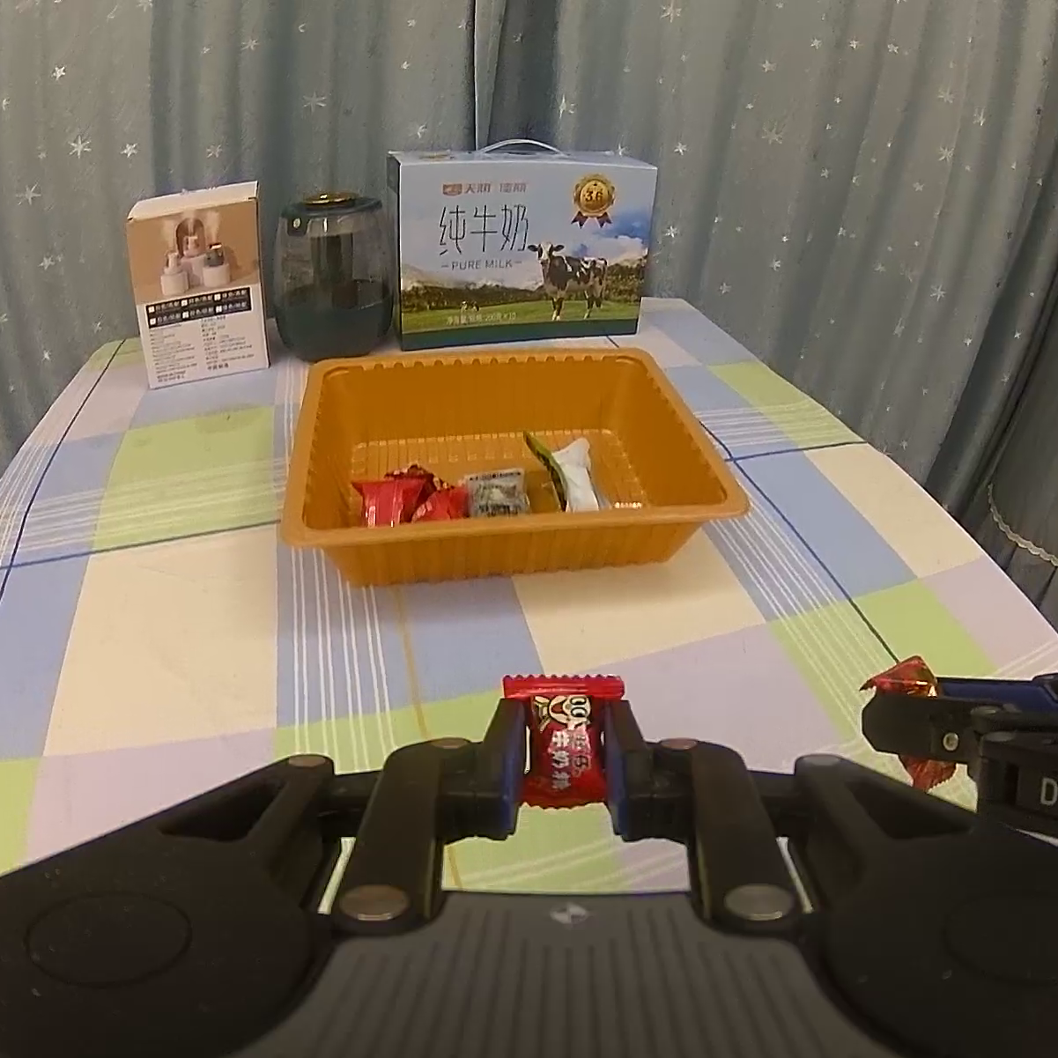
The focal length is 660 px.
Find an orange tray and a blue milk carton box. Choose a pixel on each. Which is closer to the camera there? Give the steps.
Orange tray: at (498, 553), depth ≈ 38.9 cm
Blue milk carton box: at (520, 254), depth ≈ 63.5 cm
Depths: 38.9 < 63.5
Closer: orange tray
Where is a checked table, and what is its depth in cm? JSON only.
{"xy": [163, 632], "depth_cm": 34.6}
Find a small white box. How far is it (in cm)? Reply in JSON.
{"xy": [203, 284], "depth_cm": 53.0}
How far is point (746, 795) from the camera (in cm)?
8.5
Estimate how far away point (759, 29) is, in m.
0.684
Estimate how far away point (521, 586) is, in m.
0.409
